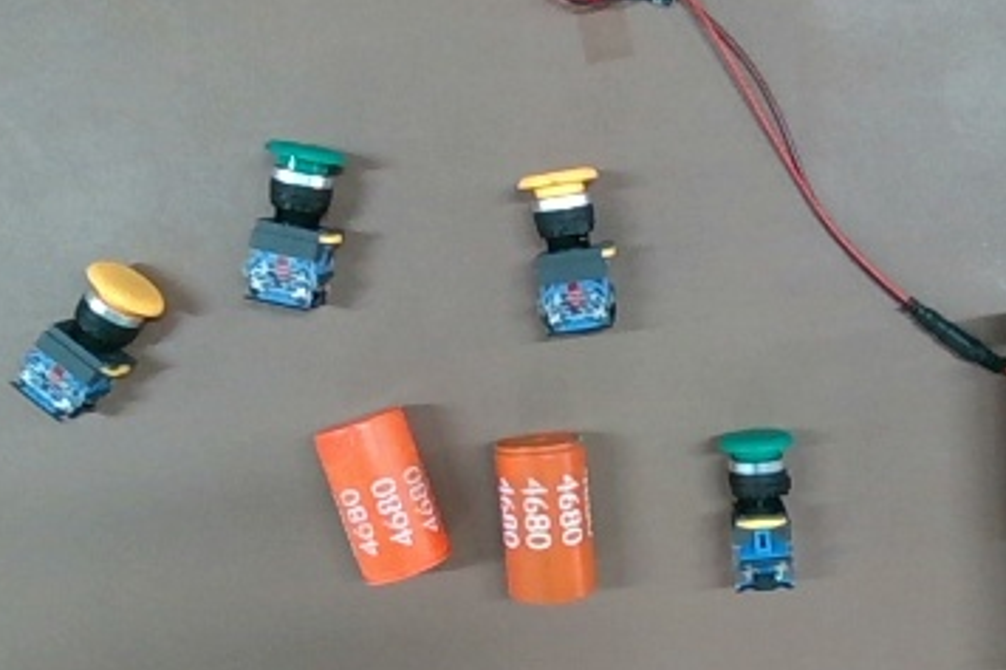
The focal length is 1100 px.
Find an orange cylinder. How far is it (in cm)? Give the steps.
Pixel: (371, 465)
Opposite edges: (356, 418), (412, 575)
Size in the image = √((412 − 356)² + (575 − 418)²) = 167 px
Real size ≈ 8.2 cm
Depth = focal length × real size / size in the image = 1100 × 8.2 / 167 = 54.0 cm
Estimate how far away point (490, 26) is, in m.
0.538
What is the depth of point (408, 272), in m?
0.562
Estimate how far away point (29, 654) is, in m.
0.599
